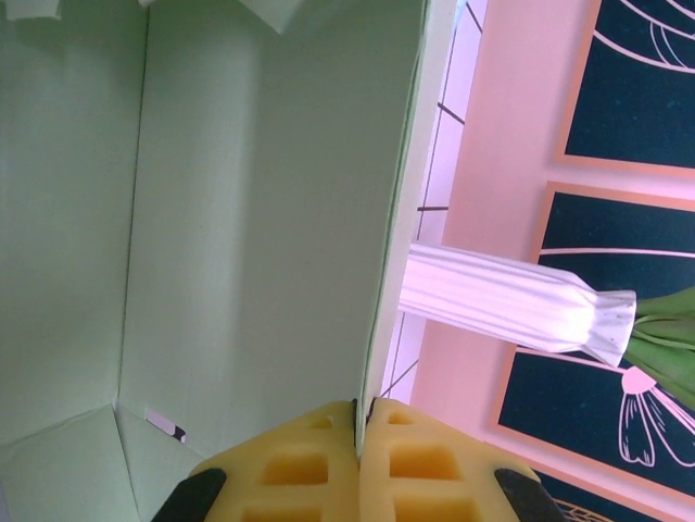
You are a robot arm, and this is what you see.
Q: Could you tell me how far apart the spot at pixel column 152, row 484 and the spot at pixel column 654, row 452 really are? (in inches) Round it. Answer in a sentence.
A: Going straight from the spot at pixel column 152, row 484 to the spot at pixel column 654, row 452 covers 22 inches.
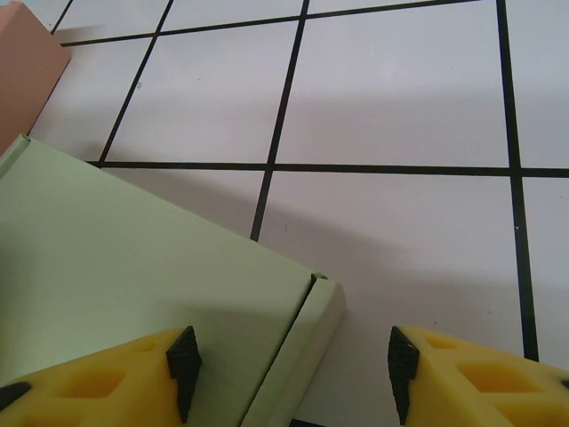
Q: Could you tell me how far apart the spot at pixel column 450, row 347 and the spot at pixel column 44, row 323 really are? (in inches) Round it. Answer in a sentence.
A: Going straight from the spot at pixel column 450, row 347 to the spot at pixel column 44, row 323 covers 5 inches.
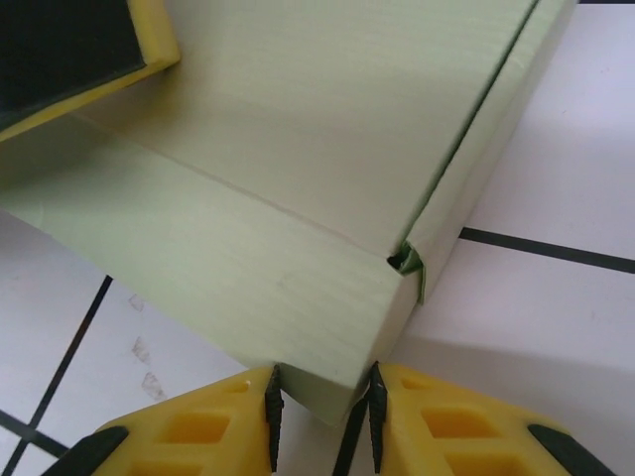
Q: Could you tell me how far apart the spot at pixel column 577, row 321 and the spot at pixel column 619, row 162 really are? (in inches) Round it. Answer in a sentence.
A: Going straight from the spot at pixel column 577, row 321 to the spot at pixel column 619, row 162 covers 2 inches.
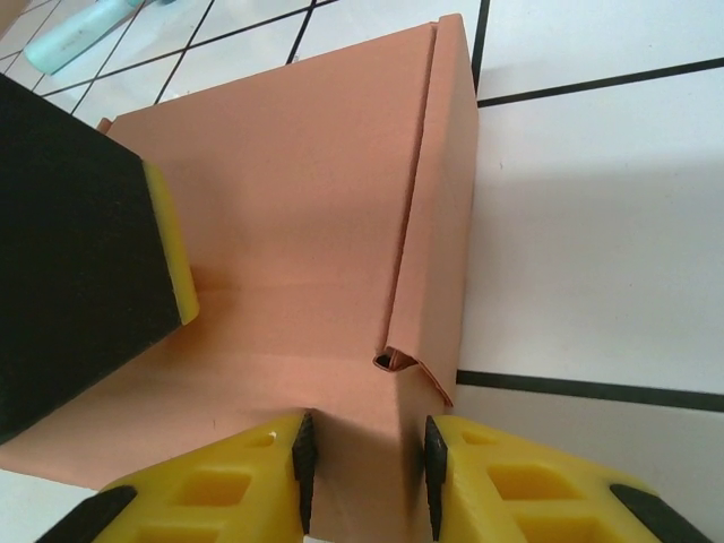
Q: Could you tell me how far apart the spot at pixel column 405, row 131 and the spot at pixel column 662, row 199 really are? (in inches) Round it. Answer in a sentence.
A: Going straight from the spot at pixel column 405, row 131 to the spot at pixel column 662, row 199 covers 3 inches.
